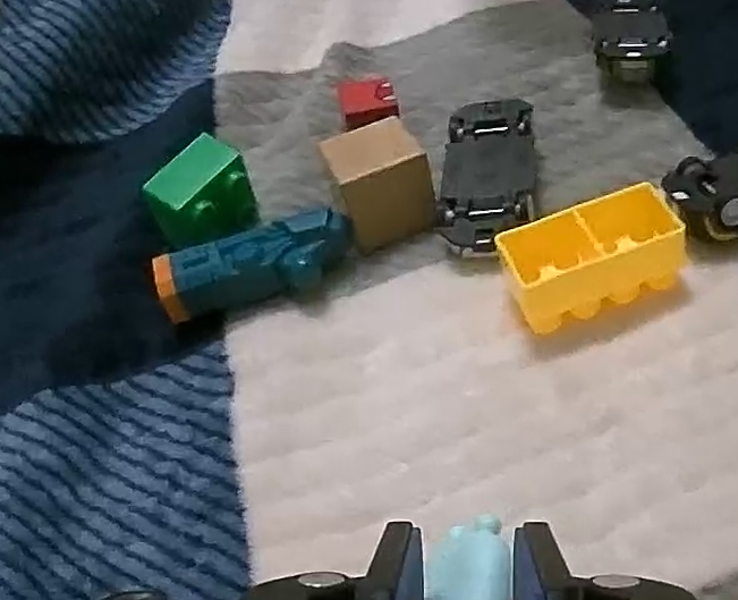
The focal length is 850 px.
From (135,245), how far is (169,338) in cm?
4.9

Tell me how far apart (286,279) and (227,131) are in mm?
105

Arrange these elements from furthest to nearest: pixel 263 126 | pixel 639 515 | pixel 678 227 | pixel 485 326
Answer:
1. pixel 263 126
2. pixel 485 326
3. pixel 678 227
4. pixel 639 515

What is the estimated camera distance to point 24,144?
13.80 inches

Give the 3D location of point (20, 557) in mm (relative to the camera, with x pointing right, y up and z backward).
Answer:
(-102, -72, -221)

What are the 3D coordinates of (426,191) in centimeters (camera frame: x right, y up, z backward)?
(1.8, 3.5, -26.9)

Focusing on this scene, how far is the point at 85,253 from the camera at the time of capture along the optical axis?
0.309 m

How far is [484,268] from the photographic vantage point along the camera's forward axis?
0.844 ft

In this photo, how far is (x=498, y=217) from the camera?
0.255 meters

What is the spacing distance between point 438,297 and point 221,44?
203 mm

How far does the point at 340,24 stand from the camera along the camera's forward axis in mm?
381

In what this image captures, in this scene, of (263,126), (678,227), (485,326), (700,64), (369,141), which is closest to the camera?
(678,227)

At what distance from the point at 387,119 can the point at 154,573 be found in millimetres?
162

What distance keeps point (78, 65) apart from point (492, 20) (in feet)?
0.620

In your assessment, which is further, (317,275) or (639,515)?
(317,275)

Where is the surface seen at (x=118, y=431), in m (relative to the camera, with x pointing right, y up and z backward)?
(-0.078, -0.040, -0.252)

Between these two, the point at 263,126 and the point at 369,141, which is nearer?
the point at 369,141

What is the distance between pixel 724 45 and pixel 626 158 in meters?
0.082

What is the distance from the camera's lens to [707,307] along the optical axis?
223 millimetres

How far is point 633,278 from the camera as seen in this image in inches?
8.85

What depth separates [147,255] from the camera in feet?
0.972

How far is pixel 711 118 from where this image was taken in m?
0.280

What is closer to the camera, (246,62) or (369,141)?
(369,141)
